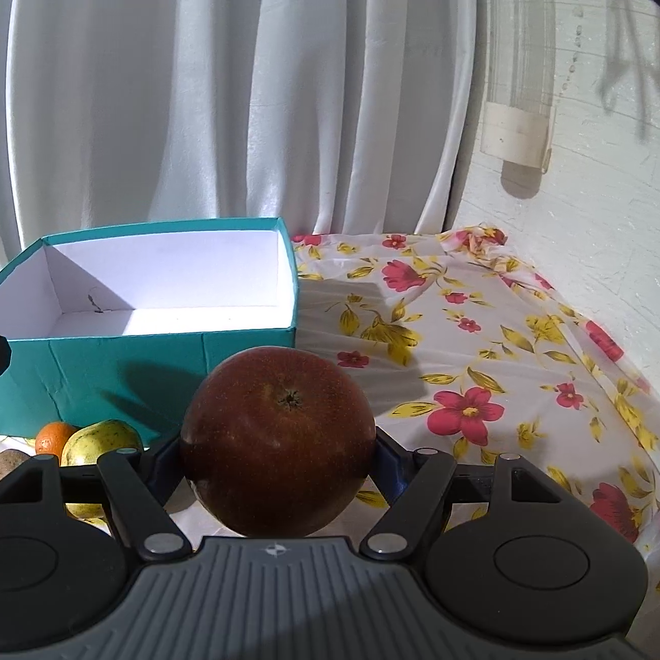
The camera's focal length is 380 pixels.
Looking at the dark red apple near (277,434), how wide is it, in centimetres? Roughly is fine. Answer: Probably around 6 centimetres.
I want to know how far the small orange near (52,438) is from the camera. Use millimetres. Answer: 236 millimetres from the camera.
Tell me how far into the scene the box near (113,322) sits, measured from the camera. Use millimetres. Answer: Approximately 418 millimetres.
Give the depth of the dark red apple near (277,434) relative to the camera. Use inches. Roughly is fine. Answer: I'd say 4 inches.
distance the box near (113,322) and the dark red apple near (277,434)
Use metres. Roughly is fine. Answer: About 0.37 metres apart.
